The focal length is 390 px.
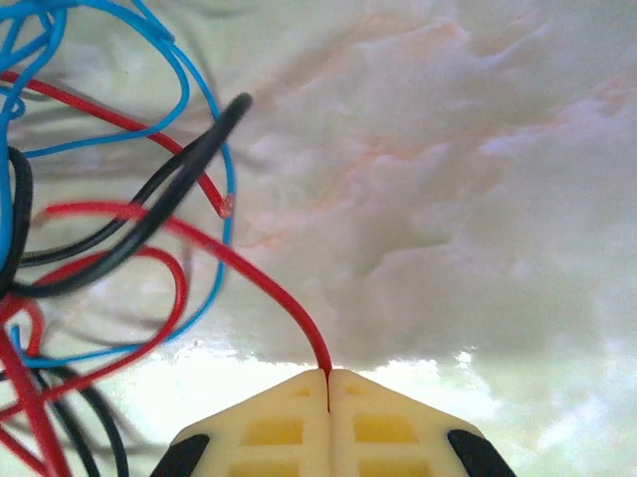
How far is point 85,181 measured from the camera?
118 mm

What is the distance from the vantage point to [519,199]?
0.11 metres

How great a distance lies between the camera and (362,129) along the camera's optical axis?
11.2 centimetres

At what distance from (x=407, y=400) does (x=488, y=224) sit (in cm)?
6.2

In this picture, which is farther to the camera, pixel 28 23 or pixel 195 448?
pixel 28 23

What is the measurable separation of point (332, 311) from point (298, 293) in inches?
0.47

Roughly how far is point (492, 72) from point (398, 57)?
0.03 metres

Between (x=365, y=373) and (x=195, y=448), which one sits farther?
(x=365, y=373)

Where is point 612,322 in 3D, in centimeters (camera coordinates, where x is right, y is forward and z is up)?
(8.7, 11.5, -2.5)

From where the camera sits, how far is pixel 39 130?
11.7cm

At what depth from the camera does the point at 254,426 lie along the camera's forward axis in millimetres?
70

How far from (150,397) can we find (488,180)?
0.414 ft

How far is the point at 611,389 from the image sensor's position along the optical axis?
0.12 m

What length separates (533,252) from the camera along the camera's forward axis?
0.372ft

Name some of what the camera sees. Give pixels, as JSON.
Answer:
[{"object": "red cable", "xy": [269, 283]}]

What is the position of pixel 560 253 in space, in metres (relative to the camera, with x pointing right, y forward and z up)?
(0.070, 0.113, -0.004)

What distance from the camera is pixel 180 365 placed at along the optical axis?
0.12 m
